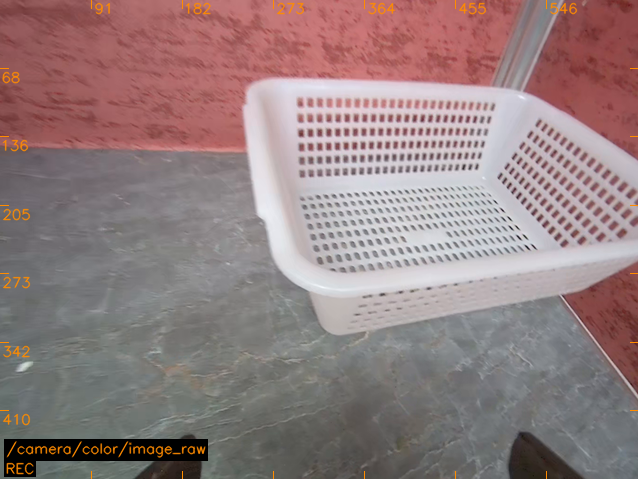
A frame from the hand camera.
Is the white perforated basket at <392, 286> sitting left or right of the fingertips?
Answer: Right
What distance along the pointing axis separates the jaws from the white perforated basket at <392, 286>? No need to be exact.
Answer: ~3 inches
